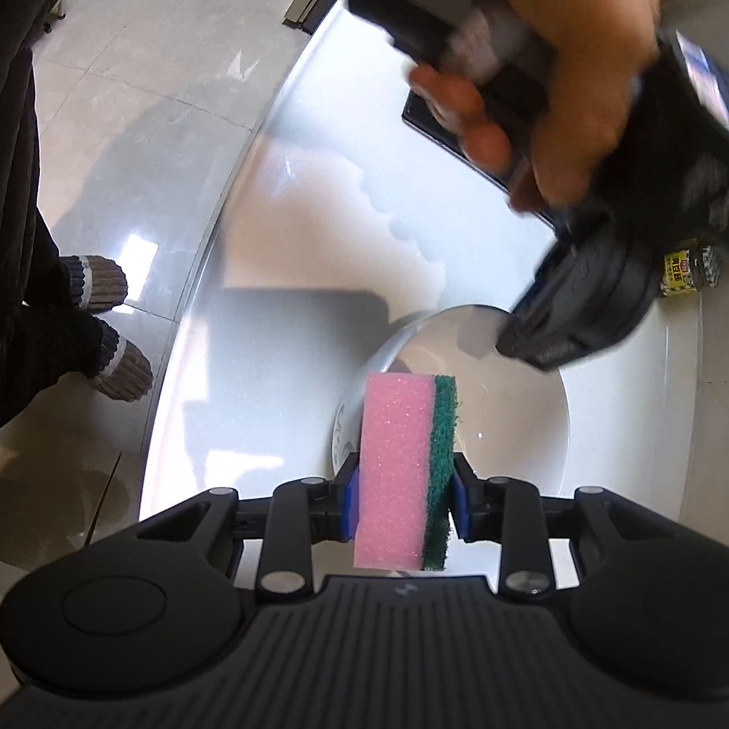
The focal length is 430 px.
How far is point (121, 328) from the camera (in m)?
0.803
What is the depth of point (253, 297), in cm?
21.8
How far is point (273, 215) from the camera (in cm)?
22.4
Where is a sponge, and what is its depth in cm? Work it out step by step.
Location: (410, 411)
Edges: (359, 469), (451, 474)
Span in pixels = sqrt((451 - 359)**2 + (474 - 469)**2) = 92 px
True span ~ 2.8 cm
Distance = focal length * true span / span in pixels = 430 * 2.8 / 92 = 13.1 cm
